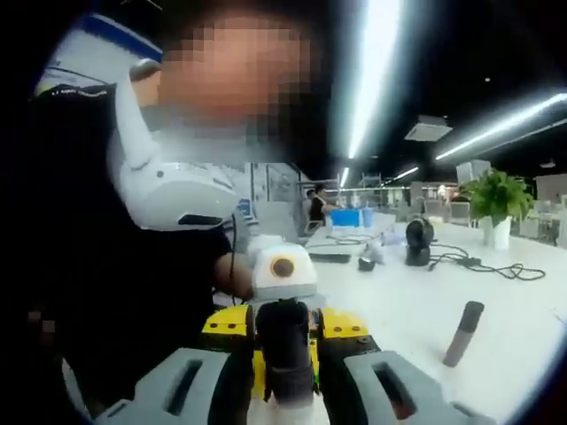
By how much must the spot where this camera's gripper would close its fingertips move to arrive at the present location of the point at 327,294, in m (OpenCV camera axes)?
(0.062, 0.103, 0.241)

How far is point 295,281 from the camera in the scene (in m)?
0.205

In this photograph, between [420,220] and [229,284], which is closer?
[229,284]

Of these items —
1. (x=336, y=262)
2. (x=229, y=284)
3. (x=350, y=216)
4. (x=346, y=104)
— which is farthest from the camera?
(x=346, y=104)

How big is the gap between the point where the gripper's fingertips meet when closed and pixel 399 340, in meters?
0.185

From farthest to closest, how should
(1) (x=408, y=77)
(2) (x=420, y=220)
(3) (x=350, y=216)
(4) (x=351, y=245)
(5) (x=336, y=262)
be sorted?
(1) (x=408, y=77) → (3) (x=350, y=216) → (4) (x=351, y=245) → (5) (x=336, y=262) → (2) (x=420, y=220)

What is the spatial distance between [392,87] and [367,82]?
471 mm

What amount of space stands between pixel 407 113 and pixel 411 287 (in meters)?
3.623

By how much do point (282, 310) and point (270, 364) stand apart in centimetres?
3.2

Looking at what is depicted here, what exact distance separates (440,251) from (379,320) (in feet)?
1.750

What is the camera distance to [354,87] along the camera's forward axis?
2.130 metres

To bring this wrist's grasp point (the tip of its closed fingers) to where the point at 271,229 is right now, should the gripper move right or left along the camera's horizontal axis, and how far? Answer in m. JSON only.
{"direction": "left", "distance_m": 0.162}

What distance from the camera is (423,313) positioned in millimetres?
231

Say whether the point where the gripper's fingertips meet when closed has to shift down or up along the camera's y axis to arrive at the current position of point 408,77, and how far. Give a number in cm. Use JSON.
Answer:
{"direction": "up", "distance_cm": 203.9}

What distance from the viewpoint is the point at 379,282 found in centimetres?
39.5

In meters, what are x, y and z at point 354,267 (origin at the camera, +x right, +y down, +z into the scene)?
(0.184, 0.145, 0.522)

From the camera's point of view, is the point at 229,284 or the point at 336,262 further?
the point at 336,262

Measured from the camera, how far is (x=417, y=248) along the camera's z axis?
45.9cm

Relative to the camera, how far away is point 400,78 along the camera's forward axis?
1.760 m

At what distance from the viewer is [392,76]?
5.822 ft

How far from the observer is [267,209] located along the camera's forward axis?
1.384 m

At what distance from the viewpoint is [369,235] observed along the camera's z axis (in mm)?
1055

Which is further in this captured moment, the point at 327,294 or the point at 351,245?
the point at 351,245

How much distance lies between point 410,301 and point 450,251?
1.472 feet

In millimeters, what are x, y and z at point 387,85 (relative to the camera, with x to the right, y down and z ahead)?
(1412, -1986, 2001)

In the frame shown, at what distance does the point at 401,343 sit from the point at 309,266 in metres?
0.172

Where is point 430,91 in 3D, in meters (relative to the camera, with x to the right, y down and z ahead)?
(2.124, -1.968, 1.792)
